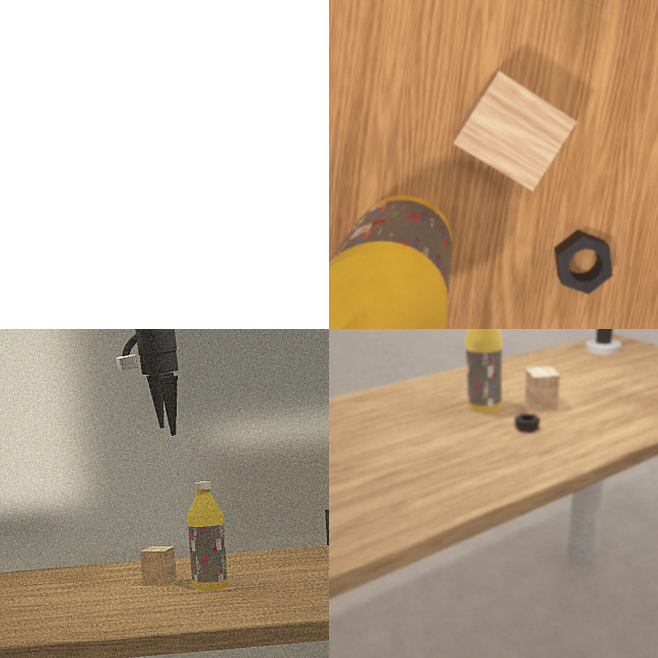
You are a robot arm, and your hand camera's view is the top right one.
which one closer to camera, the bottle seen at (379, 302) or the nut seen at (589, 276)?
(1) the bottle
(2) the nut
(1)
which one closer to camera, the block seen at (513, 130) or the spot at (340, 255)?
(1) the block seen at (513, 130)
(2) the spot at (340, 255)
(2)
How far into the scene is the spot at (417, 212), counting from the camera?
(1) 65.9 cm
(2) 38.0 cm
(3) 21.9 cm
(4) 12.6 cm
(2)
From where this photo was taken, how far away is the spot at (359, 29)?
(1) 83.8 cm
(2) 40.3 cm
(2)
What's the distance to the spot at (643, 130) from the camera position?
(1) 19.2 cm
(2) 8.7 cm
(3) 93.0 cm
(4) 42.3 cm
(4)
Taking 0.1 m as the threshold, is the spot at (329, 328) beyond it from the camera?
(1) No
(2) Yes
(2)
